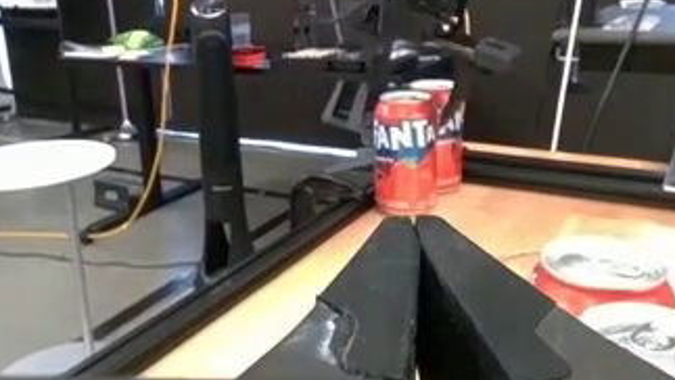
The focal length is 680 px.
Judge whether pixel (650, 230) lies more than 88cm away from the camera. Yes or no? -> No
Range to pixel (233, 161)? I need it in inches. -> Around 93.4in.
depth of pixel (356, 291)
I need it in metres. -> 0.078m.
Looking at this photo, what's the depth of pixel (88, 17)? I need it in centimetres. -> Somewhere near 394.7cm.
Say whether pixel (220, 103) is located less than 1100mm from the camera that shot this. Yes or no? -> No
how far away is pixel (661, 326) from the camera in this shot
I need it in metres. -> Pixel (661, 326) sits about 0.241m away.
